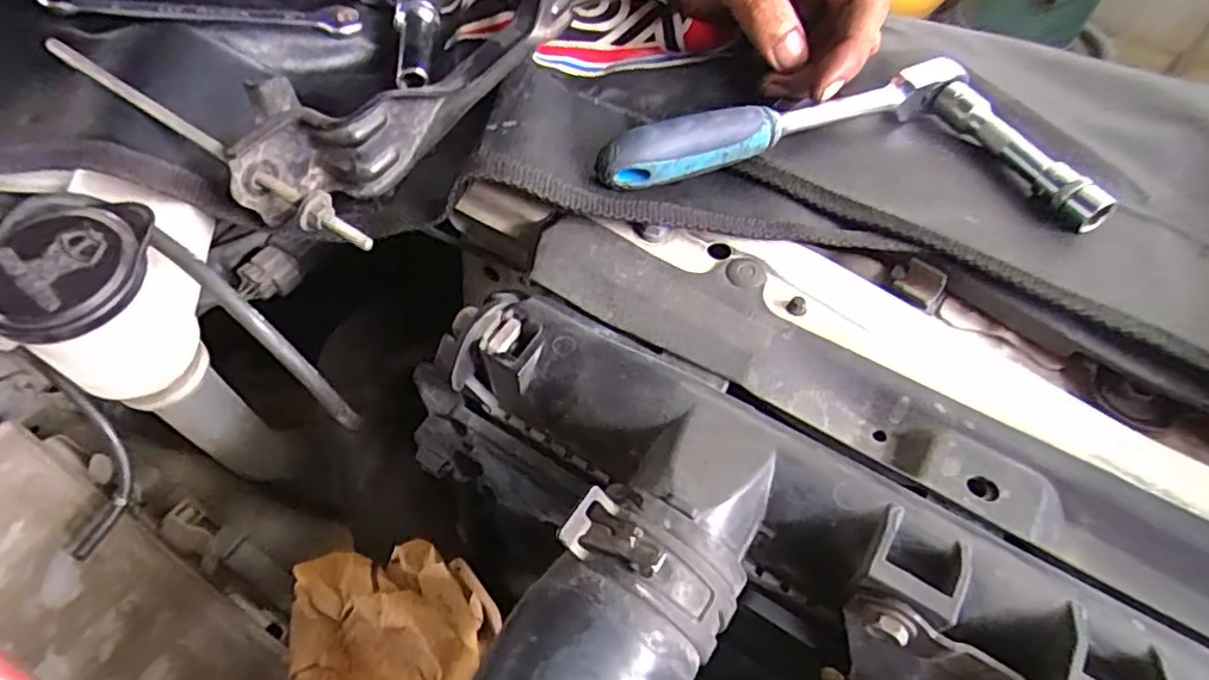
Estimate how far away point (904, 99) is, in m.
0.284
